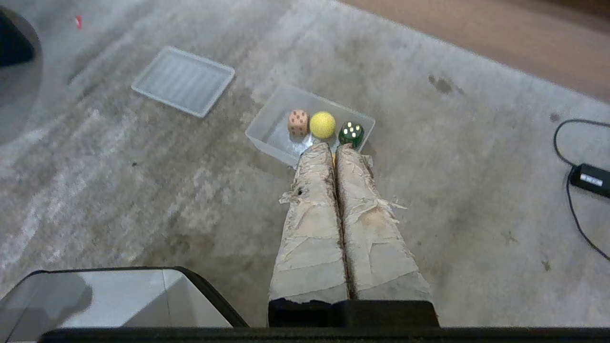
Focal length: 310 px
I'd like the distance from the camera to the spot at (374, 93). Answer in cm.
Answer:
About 84.5 cm from the camera.
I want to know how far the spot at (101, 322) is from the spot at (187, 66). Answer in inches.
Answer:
Around 29.4 in.
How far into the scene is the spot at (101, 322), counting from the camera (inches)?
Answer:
It's roughly 16.5 in from the lens.
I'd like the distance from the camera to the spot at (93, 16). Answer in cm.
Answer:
I'd estimate 107.9 cm.
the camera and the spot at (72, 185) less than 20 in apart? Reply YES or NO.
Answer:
NO.
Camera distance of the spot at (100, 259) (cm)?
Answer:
Maybe 71.1 cm.
